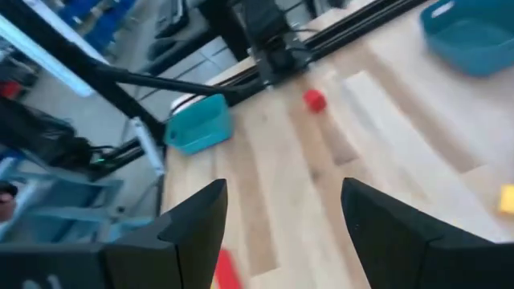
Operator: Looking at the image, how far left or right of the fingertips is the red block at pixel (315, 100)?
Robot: 92 millimeters right
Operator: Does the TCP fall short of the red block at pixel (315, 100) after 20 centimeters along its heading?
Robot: Yes
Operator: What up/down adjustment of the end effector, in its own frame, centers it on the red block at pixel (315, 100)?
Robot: 36 millimeters down
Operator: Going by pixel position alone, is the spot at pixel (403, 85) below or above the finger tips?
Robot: Above
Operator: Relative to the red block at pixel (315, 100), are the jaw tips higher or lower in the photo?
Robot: Lower
